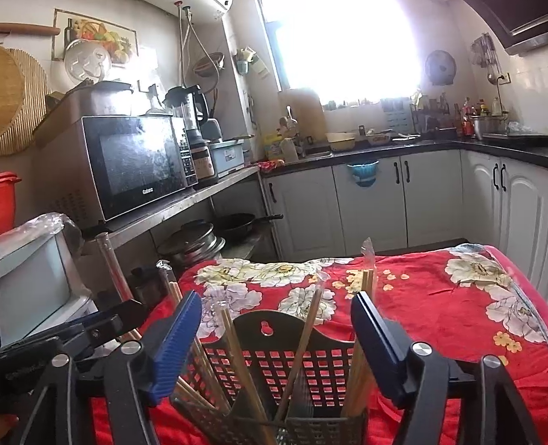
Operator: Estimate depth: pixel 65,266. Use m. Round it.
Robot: 0.43
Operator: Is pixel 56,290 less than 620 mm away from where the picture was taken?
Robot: yes
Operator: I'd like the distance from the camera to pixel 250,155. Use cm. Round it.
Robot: 173
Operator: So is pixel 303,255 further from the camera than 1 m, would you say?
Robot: yes
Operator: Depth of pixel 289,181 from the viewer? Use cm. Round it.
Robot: 157
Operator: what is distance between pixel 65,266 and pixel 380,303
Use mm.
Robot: 630
